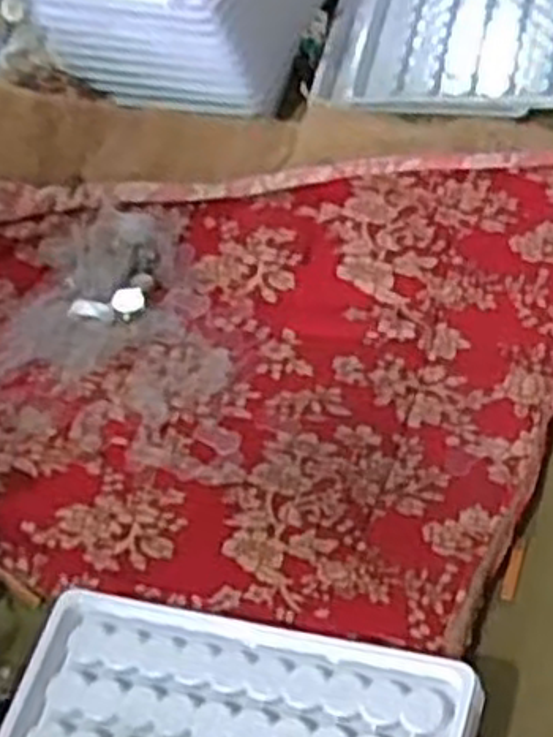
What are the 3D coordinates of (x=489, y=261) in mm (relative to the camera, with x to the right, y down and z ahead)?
(78, -38, 376)

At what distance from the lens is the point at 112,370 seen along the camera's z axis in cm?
38.6

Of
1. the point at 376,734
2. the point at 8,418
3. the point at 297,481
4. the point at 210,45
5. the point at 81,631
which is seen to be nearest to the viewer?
the point at 376,734

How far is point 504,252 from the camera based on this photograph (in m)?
0.38

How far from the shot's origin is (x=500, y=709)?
282 millimetres

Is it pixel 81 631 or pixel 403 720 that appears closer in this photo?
pixel 403 720

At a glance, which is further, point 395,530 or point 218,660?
point 395,530

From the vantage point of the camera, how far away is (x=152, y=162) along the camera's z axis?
1.461 feet

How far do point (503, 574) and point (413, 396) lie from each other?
7.6cm

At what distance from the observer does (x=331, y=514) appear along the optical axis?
0.33 metres

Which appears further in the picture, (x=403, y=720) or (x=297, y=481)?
(x=297, y=481)

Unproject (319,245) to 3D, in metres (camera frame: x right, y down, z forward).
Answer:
(0.017, -0.044, 0.397)

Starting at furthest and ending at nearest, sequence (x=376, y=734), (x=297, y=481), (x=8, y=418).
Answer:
1. (x=8, y=418)
2. (x=297, y=481)
3. (x=376, y=734)

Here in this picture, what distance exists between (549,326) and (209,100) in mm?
188

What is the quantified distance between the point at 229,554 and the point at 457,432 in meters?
0.09

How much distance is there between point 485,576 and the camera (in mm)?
301

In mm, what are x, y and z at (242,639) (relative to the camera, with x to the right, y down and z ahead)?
(-11, 79, 291)

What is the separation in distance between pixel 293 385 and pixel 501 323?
0.08 meters

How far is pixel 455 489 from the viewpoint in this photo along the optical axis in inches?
12.74

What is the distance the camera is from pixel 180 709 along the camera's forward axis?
0.928ft

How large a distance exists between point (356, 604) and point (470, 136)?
0.664 feet

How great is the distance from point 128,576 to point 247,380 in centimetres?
8.5

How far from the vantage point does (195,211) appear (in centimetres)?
42.4
